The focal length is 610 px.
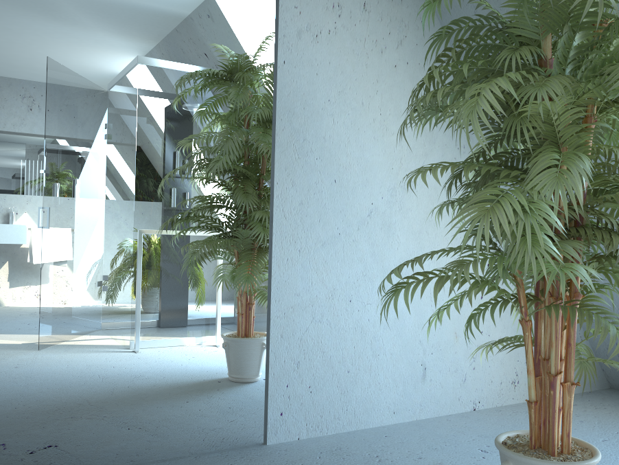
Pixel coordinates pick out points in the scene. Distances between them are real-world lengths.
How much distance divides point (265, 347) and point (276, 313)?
0.14 meters

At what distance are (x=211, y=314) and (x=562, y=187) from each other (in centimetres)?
140

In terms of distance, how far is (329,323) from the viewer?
2581mm

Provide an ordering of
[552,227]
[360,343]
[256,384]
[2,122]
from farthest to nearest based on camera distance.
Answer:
[360,343]
[256,384]
[2,122]
[552,227]

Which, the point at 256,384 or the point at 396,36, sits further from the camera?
the point at 396,36

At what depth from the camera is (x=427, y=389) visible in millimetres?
2849

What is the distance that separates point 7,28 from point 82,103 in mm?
314

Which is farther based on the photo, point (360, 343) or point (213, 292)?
point (360, 343)

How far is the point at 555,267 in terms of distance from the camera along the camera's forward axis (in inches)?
51.5

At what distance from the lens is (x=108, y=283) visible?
2.15 metres

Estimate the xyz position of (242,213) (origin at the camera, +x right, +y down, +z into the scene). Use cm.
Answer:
(-26, -8, 240)

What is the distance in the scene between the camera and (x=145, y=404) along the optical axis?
2.21 m

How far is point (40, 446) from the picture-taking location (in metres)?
2.04

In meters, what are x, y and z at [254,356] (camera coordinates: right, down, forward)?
(-0.22, 0.49, 2.42)

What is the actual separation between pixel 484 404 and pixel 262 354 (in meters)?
1.28

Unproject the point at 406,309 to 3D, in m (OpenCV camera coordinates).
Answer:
(0.45, 0.35, 2.79)

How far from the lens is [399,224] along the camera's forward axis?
9.06ft

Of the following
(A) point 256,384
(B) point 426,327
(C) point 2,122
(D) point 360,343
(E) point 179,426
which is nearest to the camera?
(C) point 2,122

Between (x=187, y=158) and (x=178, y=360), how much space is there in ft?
2.47

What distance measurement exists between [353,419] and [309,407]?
0.79 ft

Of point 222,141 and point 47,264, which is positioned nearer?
point 47,264

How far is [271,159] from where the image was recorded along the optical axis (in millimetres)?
2458

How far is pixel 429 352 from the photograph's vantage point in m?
2.85
